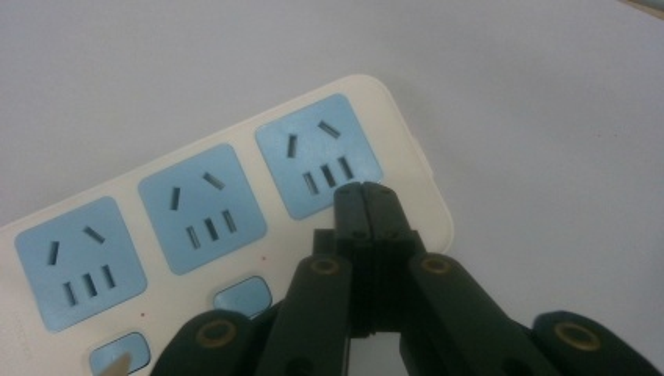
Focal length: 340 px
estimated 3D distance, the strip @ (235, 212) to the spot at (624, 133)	16.8 cm
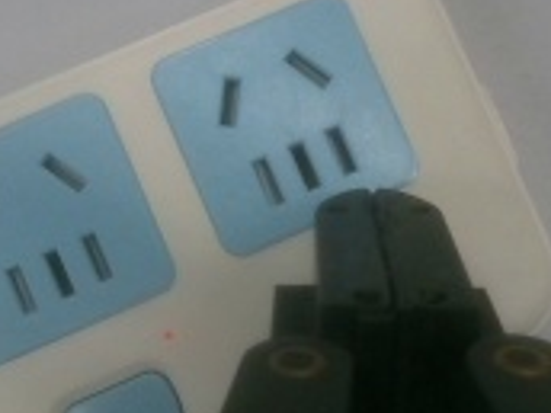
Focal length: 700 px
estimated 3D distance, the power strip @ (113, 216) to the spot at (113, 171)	0.7 cm
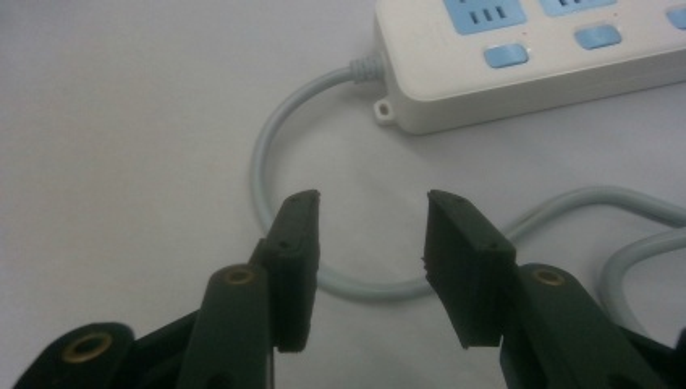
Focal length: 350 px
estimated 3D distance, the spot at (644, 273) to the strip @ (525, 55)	10.4 cm
